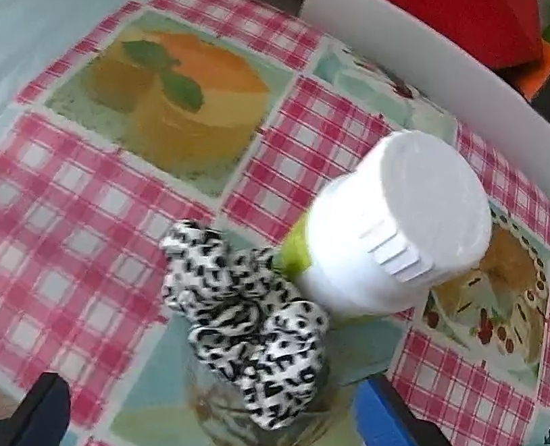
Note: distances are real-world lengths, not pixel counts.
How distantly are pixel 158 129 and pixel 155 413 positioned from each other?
14.7 centimetres

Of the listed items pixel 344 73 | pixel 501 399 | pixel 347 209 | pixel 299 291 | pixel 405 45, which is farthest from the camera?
pixel 405 45

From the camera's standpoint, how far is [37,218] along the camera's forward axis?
0.176m

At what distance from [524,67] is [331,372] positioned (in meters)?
0.317

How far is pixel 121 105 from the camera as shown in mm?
216

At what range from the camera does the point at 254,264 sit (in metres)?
0.154

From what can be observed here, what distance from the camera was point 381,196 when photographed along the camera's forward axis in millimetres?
118

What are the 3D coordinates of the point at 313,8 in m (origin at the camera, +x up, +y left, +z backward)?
(0.191, -0.040, -0.334)

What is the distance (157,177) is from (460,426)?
21.9 cm

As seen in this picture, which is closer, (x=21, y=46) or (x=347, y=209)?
(x=347, y=209)

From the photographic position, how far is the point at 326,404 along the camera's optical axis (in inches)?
7.35

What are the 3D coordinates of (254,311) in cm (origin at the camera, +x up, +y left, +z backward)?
(-3.6, 0.8, -16.5)

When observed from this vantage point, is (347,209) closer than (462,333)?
Yes

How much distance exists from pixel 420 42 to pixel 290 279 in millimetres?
259

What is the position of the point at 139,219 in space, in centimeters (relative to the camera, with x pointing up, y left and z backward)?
(0.2, 6.5, -19.3)

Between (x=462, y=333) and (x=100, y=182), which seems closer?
(x=100, y=182)

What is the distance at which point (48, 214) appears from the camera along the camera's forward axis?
178 millimetres

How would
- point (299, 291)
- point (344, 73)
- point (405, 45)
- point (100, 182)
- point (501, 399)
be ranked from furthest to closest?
1. point (405, 45)
2. point (344, 73)
3. point (501, 399)
4. point (100, 182)
5. point (299, 291)

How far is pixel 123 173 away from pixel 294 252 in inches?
3.84

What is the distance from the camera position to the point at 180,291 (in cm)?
16.6

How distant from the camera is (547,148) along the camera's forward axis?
0.324 metres

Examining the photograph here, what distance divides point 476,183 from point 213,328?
116 mm

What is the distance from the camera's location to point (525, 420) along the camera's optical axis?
21.5 cm
